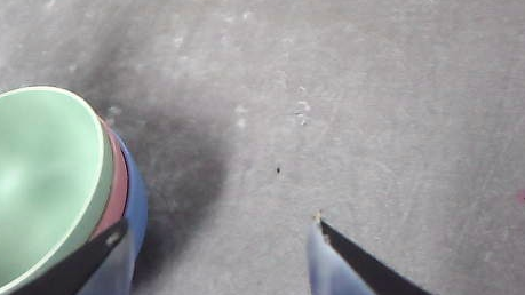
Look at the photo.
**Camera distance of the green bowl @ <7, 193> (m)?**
0.395

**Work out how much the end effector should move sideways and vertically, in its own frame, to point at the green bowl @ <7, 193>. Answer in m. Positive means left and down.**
(0.162, 0.114)

